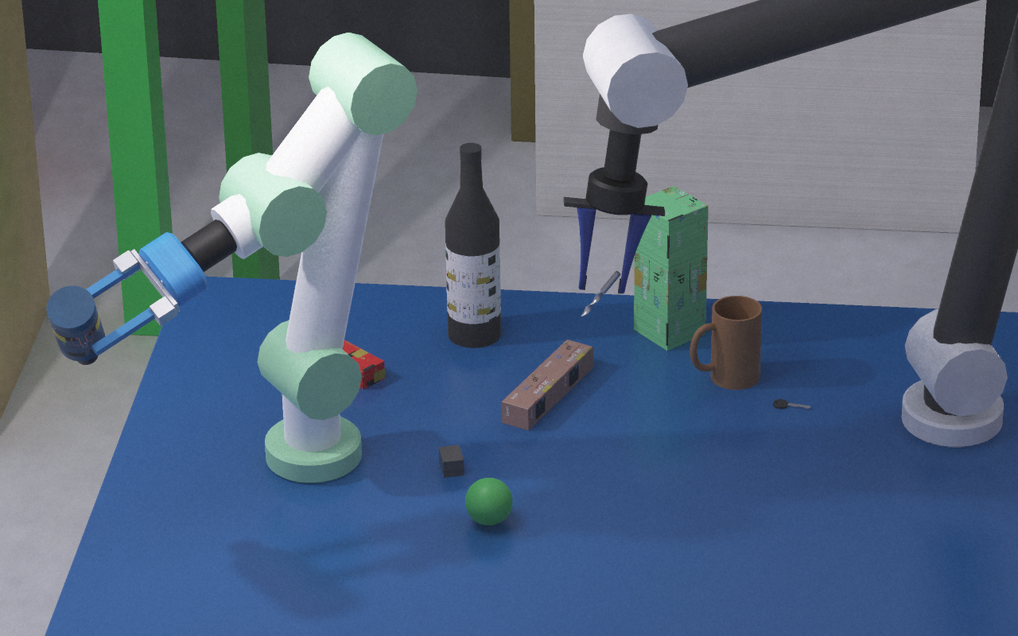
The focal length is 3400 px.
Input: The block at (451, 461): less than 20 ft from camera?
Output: Yes
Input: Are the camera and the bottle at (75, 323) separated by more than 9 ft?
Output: Yes
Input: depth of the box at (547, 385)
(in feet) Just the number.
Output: 15.3
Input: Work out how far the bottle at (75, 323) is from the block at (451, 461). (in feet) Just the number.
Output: 1.9
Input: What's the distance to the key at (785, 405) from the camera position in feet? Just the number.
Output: 15.3
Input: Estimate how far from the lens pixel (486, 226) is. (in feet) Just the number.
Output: 15.5
